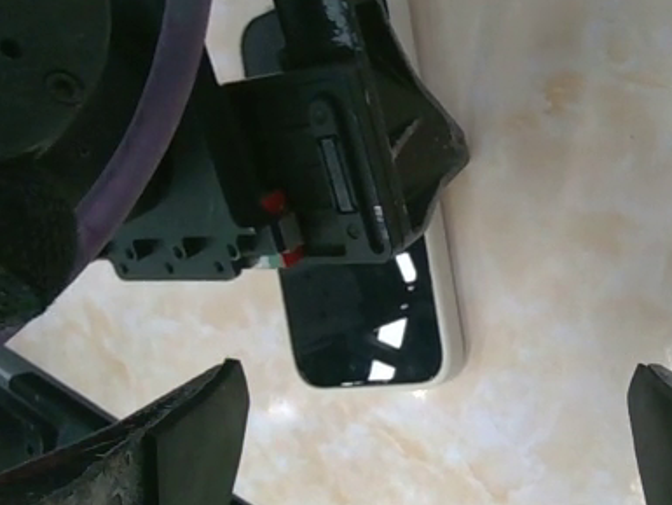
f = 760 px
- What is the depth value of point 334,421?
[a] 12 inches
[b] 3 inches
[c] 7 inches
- a
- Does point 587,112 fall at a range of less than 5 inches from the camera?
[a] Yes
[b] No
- b
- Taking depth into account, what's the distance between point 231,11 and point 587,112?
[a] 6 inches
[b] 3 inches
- a
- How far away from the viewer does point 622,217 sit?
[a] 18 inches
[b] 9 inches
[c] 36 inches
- b
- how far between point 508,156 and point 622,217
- 2 inches.
